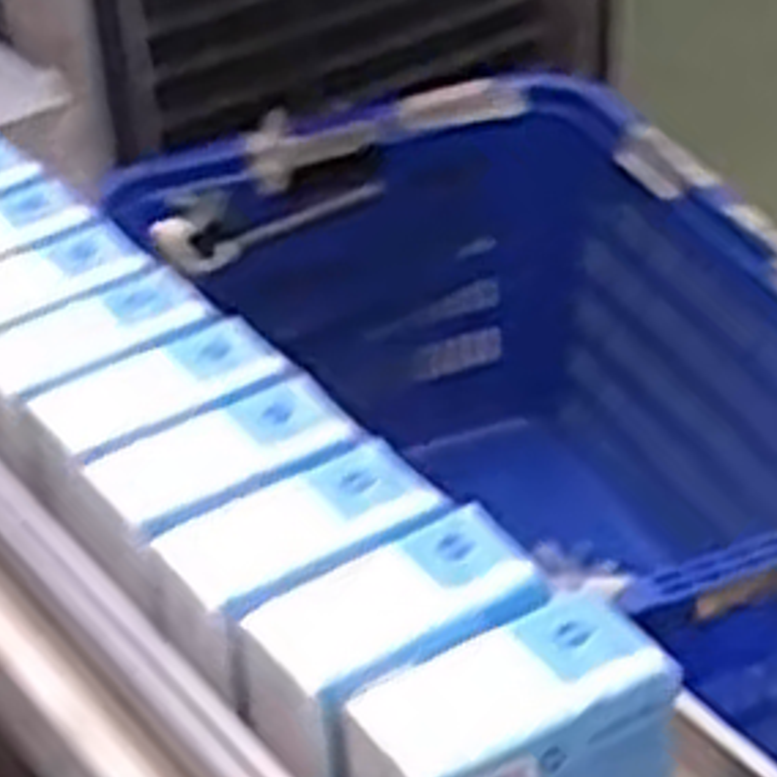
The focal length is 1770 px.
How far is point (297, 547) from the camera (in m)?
0.775
